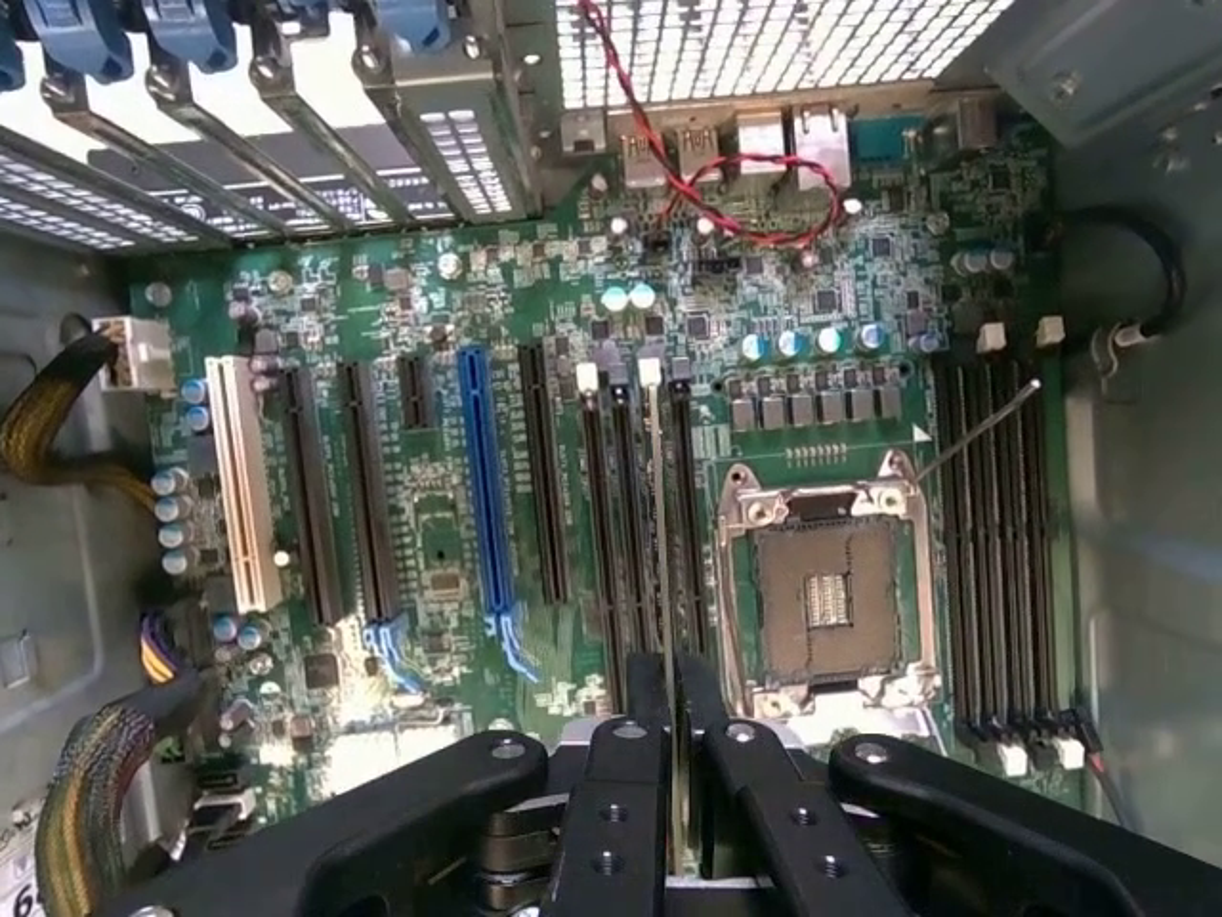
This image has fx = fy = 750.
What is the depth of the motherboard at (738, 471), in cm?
26.7
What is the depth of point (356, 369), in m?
0.253
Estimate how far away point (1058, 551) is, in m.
0.273
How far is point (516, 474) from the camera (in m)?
0.267
